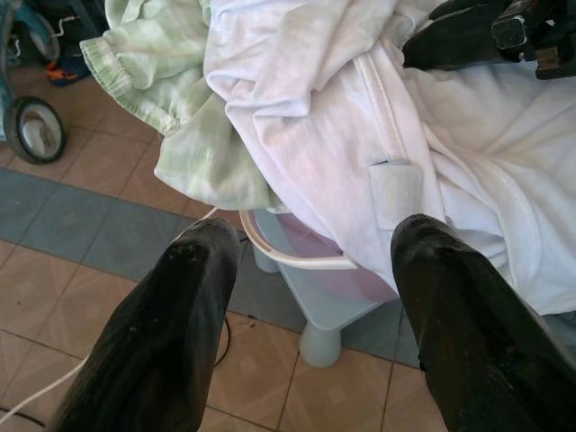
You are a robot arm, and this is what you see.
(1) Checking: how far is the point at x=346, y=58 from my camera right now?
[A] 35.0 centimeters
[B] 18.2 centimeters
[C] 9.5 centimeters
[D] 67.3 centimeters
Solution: B
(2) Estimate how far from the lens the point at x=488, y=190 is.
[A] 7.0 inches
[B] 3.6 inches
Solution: A
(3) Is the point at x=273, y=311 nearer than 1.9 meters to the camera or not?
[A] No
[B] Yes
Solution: B
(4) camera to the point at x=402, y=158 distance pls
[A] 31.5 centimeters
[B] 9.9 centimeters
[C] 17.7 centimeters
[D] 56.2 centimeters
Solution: C
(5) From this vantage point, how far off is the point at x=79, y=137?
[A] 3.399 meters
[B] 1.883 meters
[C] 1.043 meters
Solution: C
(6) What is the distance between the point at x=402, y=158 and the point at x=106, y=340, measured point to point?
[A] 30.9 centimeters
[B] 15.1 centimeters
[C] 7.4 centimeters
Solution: B
